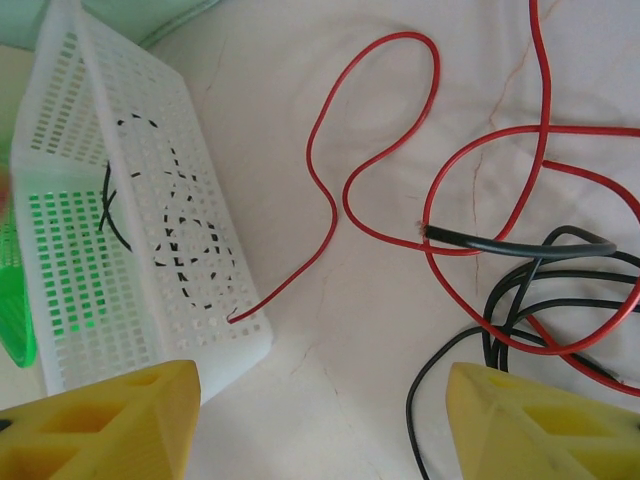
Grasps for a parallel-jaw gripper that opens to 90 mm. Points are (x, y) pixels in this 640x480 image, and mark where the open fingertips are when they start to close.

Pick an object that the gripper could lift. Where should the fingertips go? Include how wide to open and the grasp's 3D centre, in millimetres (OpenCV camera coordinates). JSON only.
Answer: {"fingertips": [[507, 275], [519, 205]], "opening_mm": 28, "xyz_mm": [75, 0, 151]}

